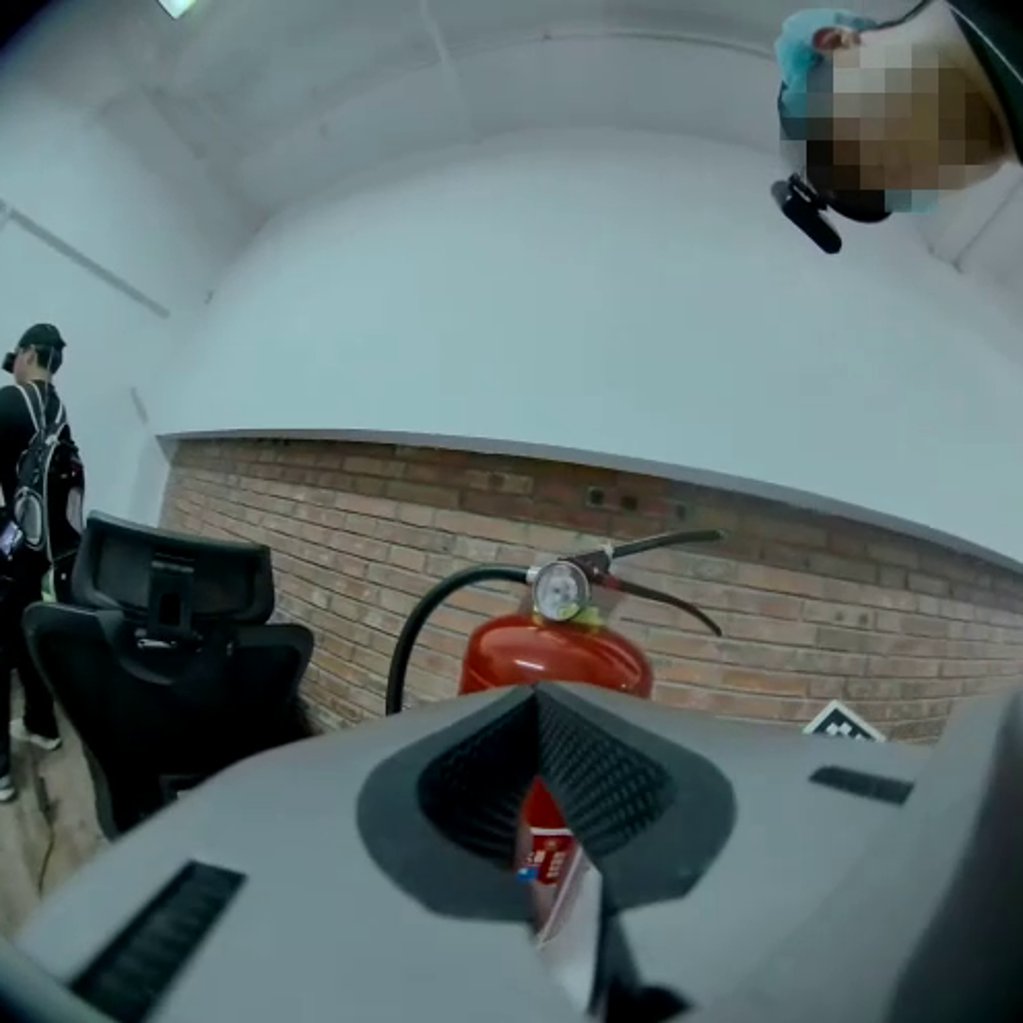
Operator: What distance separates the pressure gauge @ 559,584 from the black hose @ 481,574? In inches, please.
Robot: around 2.8 inches
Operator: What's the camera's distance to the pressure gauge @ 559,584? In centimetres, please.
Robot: around 19.1 centimetres
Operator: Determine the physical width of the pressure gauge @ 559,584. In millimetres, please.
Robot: around 35 millimetres
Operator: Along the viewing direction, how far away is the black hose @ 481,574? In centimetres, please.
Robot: around 23.5 centimetres
